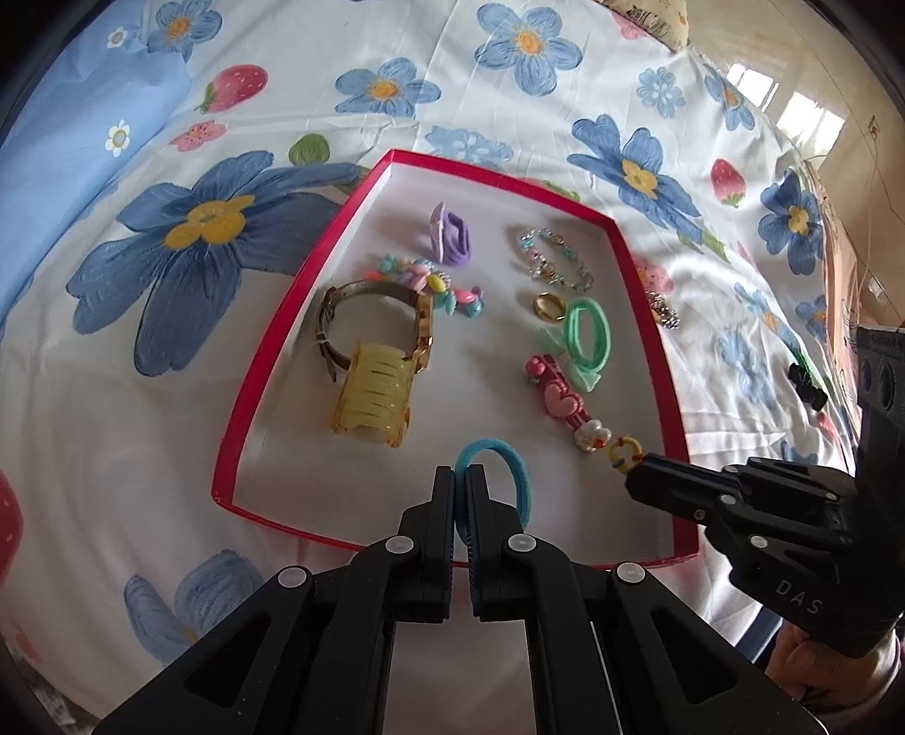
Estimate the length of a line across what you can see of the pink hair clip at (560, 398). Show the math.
True size ≈ 5.7 cm
Endpoints: (530, 359), (599, 448)
Apparent size = √((599 - 530)² + (448 - 359)²) = 113 px
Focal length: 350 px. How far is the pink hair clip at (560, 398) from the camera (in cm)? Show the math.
Depth = focal length · true size / apparent size = 350 · 5.7 / 113 = 17.7 cm
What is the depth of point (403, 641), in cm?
10.2
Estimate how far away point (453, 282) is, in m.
0.21
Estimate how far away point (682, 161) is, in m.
0.47
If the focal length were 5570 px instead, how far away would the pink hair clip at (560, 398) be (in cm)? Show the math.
Depth = focal length · true size / apparent size = 5570 · 5.7 / 113 = 281.0 cm
